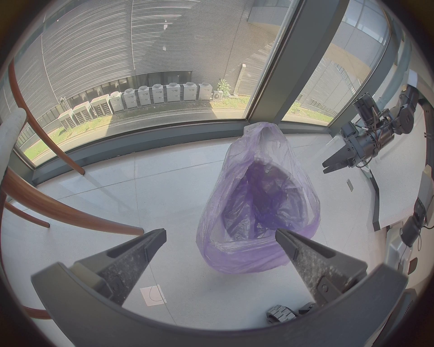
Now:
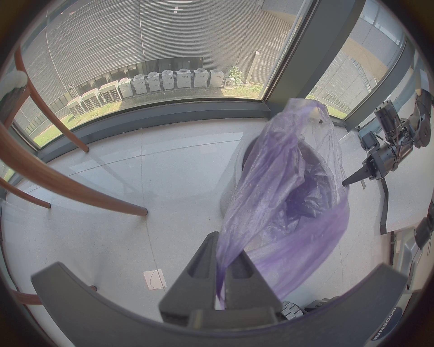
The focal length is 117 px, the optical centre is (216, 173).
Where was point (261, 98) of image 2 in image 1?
[245, 116]
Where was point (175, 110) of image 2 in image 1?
[164, 134]
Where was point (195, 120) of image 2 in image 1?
[183, 143]
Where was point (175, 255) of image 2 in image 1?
[171, 269]
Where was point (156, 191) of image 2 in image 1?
[150, 212]
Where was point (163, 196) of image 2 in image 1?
[157, 216]
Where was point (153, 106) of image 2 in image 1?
[144, 130]
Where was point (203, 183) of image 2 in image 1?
[193, 203]
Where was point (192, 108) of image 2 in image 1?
[180, 132]
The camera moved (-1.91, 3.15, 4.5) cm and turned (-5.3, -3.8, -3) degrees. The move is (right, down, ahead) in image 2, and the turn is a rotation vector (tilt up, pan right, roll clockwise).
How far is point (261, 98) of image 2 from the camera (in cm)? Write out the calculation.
Same point in image 1: (245, 116)
Lens distortion: too large to triangulate
Depth: about 54.7 cm
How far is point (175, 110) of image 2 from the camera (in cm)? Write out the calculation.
Same point in image 1: (164, 134)
Lens distortion: too large to triangulate
Depth: about 42.5 cm
